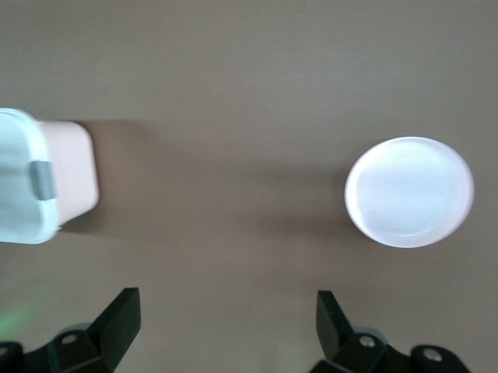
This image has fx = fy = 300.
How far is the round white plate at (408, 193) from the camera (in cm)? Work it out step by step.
Actual size: about 18.4 cm
Edge pixels: (409, 137), (409, 247)
Size in pixels = 247 - 137 = 110 px
Distance from the camera = focal length * actual size / size in pixels = 300 * 18.4 / 110 = 50.2 cm
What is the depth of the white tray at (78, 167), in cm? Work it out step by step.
Actual size: about 21.5 cm
Edge pixels: (49, 121), (49, 238)
Size in pixels = 238 - 121 = 117 px
Distance from the camera = focal length * actual size / size in pixels = 300 * 21.5 / 117 = 55.1 cm
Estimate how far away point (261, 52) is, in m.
0.514
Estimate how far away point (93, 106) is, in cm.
62.0
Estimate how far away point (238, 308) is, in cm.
62.7
